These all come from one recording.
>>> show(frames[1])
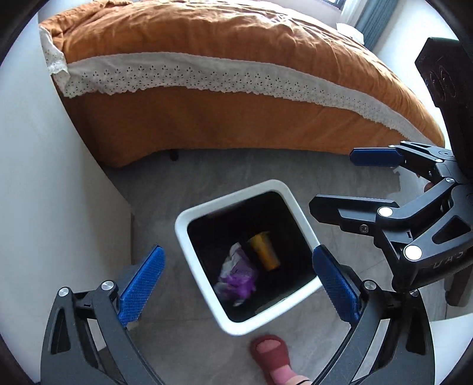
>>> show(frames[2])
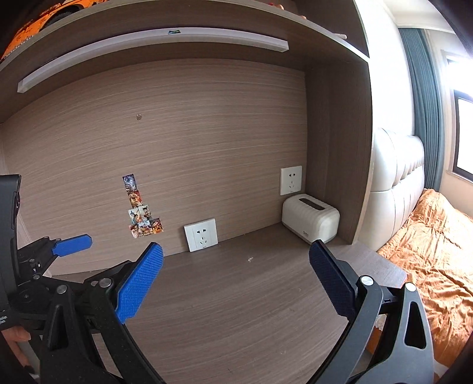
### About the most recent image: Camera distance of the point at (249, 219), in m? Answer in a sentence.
I'd estimate 0.533 m.

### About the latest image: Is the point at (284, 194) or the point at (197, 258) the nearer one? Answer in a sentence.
The point at (197, 258) is nearer the lens.

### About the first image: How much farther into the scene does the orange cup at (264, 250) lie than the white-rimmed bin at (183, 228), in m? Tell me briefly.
Roughly 0.150 m farther from the camera.

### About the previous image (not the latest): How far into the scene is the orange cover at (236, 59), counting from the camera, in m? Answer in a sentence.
Its depth is about 0.270 m.

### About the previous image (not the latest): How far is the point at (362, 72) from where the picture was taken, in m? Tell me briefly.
0.298 m or so.

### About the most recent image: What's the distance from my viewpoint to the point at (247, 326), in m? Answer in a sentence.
The depth is 0.264 m.

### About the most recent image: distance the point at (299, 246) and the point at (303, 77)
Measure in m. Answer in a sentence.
It comes to 0.509 m.

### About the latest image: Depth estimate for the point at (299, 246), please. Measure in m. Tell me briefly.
Looks like 0.466 m.

